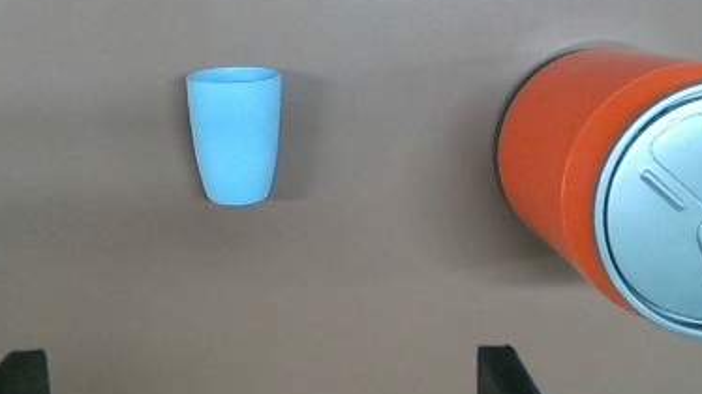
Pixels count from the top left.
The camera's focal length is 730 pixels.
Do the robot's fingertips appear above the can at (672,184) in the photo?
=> No.
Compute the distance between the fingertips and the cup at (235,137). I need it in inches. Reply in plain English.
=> My estimate: 16.3 inches.
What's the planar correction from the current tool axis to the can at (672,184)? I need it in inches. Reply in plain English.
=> Move 9.3 inches to the right and 1.1 inches down.
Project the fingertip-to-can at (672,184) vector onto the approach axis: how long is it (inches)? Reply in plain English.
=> Estimated 11.1 inches.
